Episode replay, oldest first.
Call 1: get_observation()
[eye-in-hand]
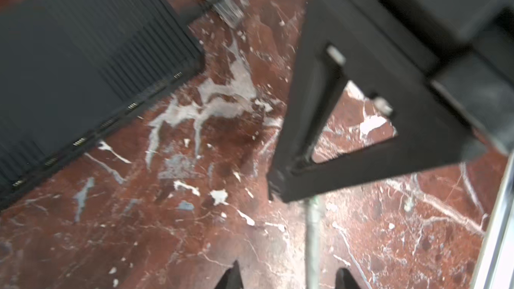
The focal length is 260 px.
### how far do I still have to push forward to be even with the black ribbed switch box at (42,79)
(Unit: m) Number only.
0.059

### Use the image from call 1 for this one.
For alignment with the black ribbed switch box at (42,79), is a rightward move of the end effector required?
no

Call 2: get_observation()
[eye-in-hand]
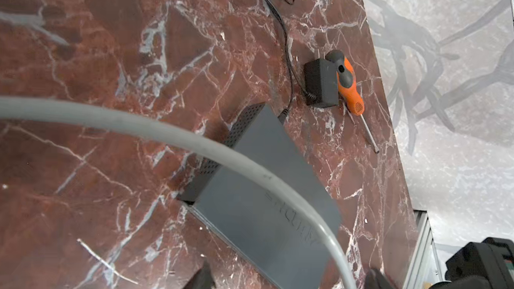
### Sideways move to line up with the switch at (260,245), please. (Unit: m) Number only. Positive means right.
-0.020

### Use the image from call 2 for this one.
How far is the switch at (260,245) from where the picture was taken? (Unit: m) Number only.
0.203

